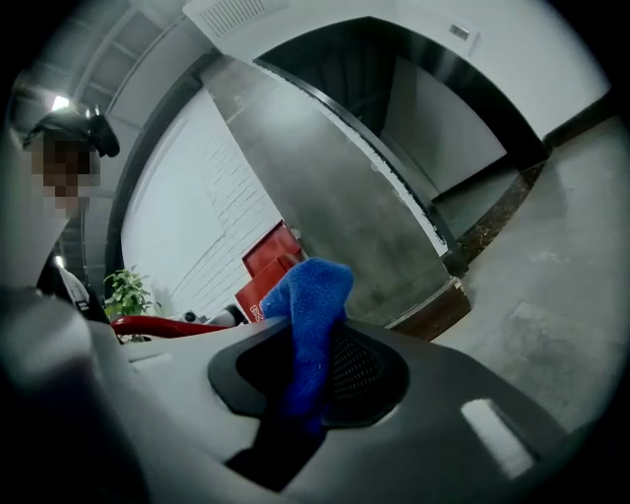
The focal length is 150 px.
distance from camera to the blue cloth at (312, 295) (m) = 0.08
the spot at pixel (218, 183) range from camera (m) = 0.91
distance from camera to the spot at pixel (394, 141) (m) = 3.34
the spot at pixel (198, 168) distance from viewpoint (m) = 0.96
